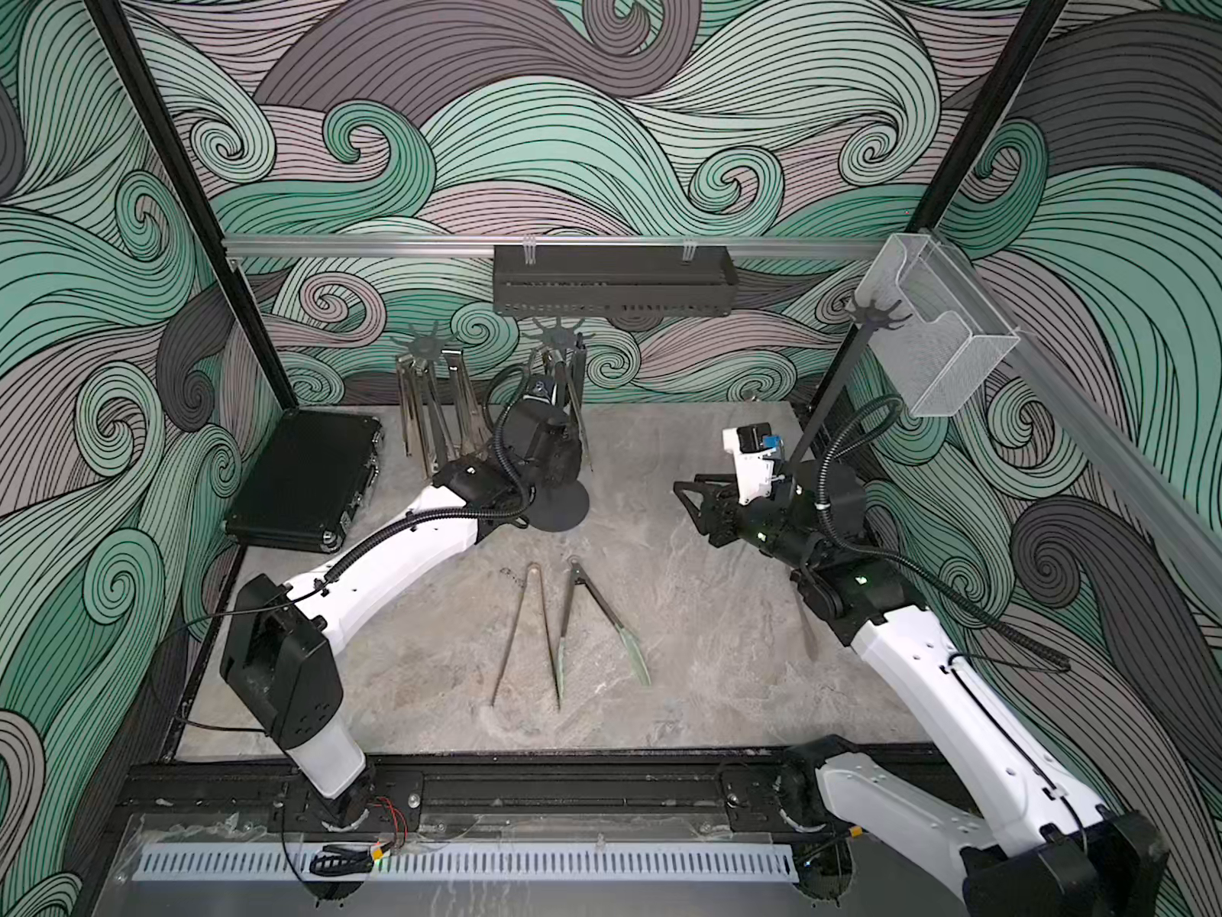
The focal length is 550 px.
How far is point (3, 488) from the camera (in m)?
0.596
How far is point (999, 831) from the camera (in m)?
0.414
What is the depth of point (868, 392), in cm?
110.4
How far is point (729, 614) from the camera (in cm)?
93.0
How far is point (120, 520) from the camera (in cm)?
77.1
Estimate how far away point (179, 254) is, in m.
0.893
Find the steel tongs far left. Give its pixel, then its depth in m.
(412, 367), 0.732 m
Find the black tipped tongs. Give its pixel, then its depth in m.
(578, 354), 0.782 m
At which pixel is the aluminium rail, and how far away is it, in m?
(237, 249), 0.965 m
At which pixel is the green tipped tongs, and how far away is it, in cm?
(576, 573), 96.4 cm
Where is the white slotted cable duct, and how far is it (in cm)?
(279, 861), 71.0 cm
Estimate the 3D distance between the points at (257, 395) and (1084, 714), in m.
1.402
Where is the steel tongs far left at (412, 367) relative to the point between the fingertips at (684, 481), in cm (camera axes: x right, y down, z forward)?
-36.3, -15.0, -1.5
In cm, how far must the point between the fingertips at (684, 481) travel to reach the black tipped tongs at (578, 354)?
22.8
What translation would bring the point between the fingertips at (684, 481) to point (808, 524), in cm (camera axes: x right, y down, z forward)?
7.8, 3.6, -17.8
